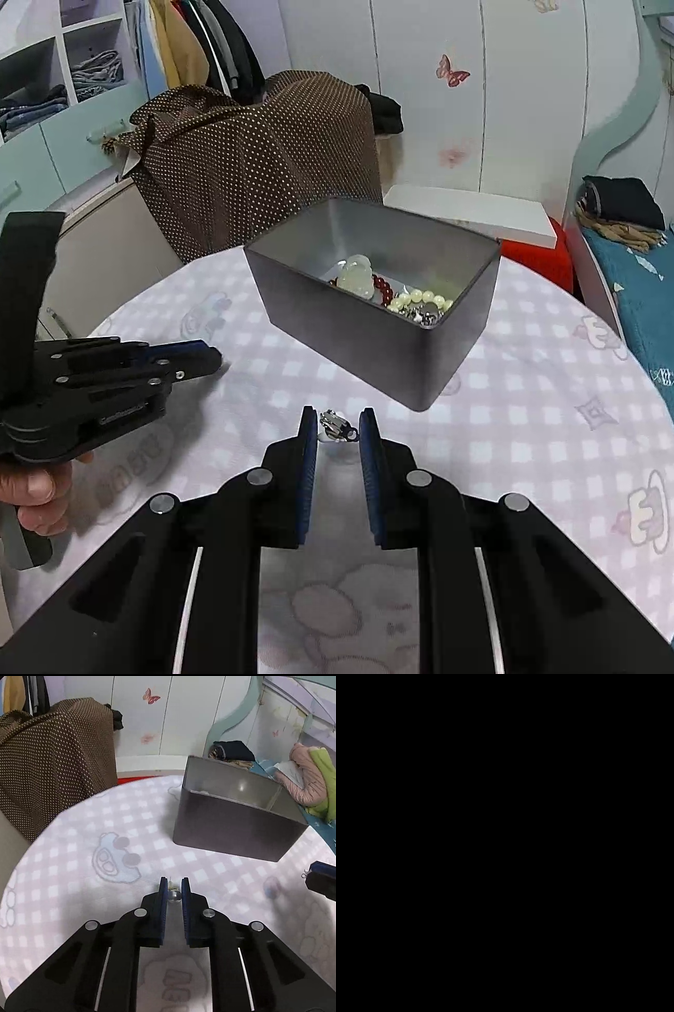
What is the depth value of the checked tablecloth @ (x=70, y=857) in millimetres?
About 148 millimetres
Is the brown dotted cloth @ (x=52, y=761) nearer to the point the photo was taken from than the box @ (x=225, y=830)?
No
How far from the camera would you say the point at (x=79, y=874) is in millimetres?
About 137 millimetres
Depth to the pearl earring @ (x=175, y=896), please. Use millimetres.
About 127 millimetres
